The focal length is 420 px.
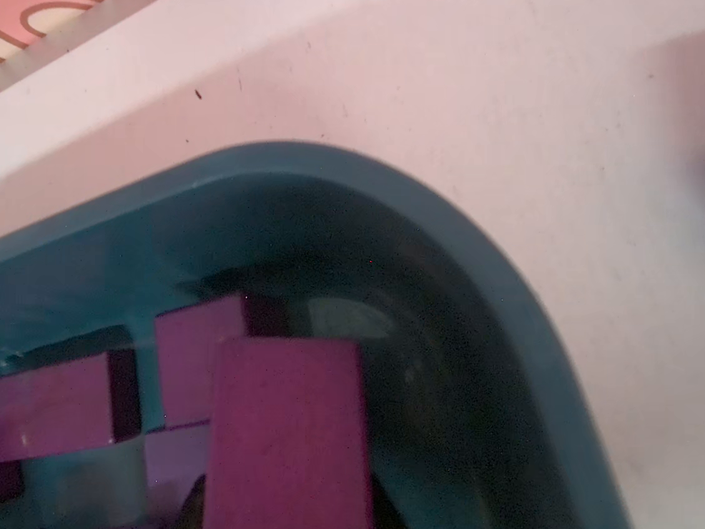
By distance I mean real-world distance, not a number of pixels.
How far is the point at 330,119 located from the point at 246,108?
0.034 m

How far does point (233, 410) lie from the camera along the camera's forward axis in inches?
3.30

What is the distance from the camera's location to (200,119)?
6.23 inches

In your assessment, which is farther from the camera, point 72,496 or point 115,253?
point 72,496

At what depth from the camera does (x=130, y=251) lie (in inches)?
3.80

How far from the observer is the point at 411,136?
139 mm

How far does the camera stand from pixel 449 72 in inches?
5.48

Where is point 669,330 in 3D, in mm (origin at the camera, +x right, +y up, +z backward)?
(77, -15, -118)

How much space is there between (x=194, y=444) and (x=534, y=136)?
13.2 cm

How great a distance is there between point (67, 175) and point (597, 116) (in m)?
0.199

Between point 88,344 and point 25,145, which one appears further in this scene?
point 25,145

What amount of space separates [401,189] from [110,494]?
0.492ft

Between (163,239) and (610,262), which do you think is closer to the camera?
(163,239)

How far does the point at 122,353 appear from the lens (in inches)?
5.49

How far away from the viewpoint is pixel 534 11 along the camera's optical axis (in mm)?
136

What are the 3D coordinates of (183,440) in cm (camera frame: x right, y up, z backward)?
(-5.3, -5.1, -12.3)

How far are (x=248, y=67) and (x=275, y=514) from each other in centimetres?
14.1

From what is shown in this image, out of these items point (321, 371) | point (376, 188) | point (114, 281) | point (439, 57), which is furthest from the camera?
point (439, 57)

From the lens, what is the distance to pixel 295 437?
84 mm

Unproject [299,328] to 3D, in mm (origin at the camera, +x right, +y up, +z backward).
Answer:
(-18, -19, -134)

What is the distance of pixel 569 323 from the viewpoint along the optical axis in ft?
0.402

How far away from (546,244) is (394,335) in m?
0.048

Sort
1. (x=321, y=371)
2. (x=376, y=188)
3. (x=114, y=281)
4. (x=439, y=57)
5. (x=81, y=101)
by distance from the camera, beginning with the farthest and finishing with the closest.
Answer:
(x=81, y=101)
(x=439, y=57)
(x=114, y=281)
(x=321, y=371)
(x=376, y=188)
